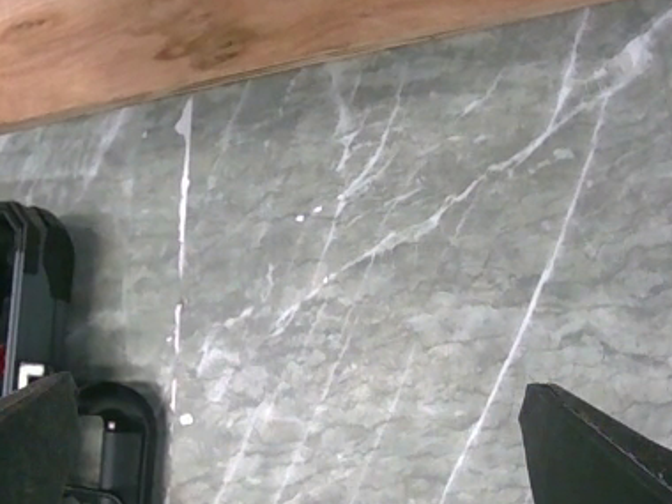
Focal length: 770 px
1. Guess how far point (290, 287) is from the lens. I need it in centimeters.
approx. 39.4 centimeters
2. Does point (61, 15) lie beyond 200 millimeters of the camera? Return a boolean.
true
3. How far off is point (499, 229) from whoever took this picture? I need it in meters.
approx. 0.363 meters
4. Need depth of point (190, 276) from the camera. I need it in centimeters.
approx. 41.5 centimeters
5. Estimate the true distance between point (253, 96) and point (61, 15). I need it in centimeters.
approx. 13.6 centimeters
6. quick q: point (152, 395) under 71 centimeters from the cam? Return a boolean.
true
